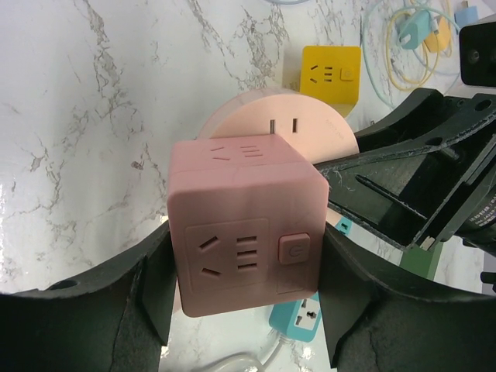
> When adding a border on one side to centre the yellow plug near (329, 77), which side is left without a border, left or right?
left
> If I'm facing the camera, should I look to my right or left of the yellow plug to find the pink cube socket?
right
> With one ping from a sonar on the camera, would it pick up the echo off the pink cube socket after the one off the yellow plug?
no
> Scanning the photo from top to bottom, do you reach the yellow plug after the pink cube socket?
no
> When handing tools across in bottom-to-top image order, which of the pink cube socket or the yellow plug passes over last?
the yellow plug
